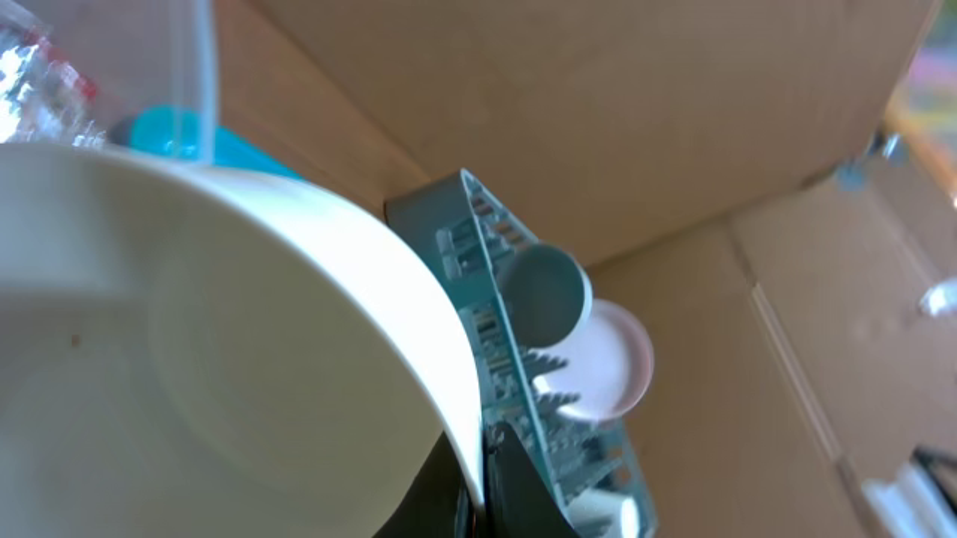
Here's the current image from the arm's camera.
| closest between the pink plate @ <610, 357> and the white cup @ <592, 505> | The white cup. |
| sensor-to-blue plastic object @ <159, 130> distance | 12 in. |
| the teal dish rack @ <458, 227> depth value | 21 in. |
